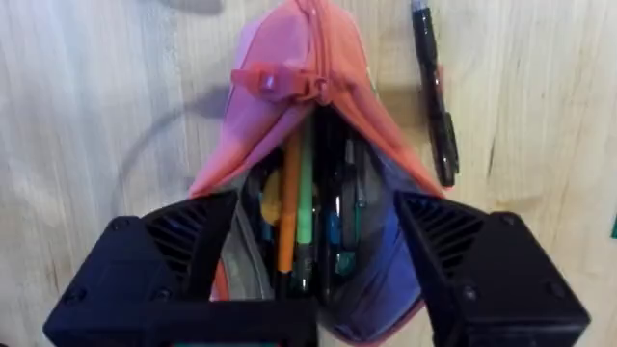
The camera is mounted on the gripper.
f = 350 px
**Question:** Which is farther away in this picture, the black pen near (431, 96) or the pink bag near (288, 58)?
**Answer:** The black pen sits farther back.

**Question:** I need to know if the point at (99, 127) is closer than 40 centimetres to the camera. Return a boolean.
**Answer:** True

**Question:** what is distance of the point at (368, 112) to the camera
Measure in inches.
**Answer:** That's 7.0 inches.

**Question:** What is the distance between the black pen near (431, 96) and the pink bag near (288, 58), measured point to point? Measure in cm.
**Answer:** Approximately 12.1 centimetres.

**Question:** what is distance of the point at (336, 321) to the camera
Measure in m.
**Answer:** 0.244 metres from the camera.

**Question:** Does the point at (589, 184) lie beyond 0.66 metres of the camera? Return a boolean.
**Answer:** False

